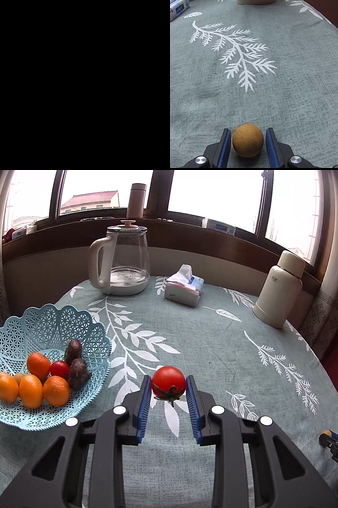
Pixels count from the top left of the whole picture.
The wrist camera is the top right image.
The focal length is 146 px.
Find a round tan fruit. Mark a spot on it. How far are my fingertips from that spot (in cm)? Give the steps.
Where the fingertips would meet: at (249, 135), depth ≈ 12.9 cm
Round tan fruit: at (248, 143), depth ≈ 10.2 cm
Forward = object depth − fingertip depth = 10.2 − 12.9 = -2.7 cm
Right of the fingertips ≈ -0.1 cm
Down from the fingertips ≈ -0.2 cm
Distance = √(forward² + right² + down²) = √((-2.7)² + (-0.1)² + (-0.2)²) = 2.7 cm
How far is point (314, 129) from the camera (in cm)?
11.7
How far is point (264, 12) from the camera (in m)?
0.294
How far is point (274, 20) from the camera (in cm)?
26.2
